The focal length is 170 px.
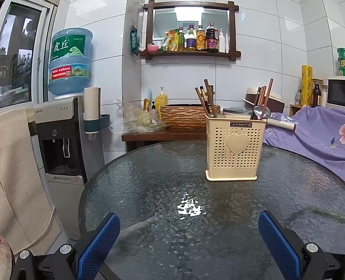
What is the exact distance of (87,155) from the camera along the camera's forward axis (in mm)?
875

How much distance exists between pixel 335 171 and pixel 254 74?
98.7 cm

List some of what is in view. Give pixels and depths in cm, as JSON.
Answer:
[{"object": "caddy", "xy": [235, 148], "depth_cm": 38.3}, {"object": "spoon", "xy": [260, 113], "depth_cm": 40.0}]

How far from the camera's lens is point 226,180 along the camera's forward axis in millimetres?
407

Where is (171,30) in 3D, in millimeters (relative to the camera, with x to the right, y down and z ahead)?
(-29, -863, 1163)

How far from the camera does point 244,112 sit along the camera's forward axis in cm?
91.1

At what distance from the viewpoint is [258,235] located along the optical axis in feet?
0.718

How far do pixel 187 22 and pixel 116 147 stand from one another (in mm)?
1142

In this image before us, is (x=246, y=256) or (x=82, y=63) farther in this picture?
(x=82, y=63)

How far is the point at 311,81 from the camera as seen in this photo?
39.62 inches

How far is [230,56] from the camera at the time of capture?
1197 millimetres

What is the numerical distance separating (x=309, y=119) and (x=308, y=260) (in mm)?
1274

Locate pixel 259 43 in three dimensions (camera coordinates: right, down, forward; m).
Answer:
(0.700, -0.851, 1.170)

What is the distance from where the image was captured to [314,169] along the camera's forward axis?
439 millimetres

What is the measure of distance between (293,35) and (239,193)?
1.650m

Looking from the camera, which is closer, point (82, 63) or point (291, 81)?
point (82, 63)

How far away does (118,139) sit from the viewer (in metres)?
1.054

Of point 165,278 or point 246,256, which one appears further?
point 246,256
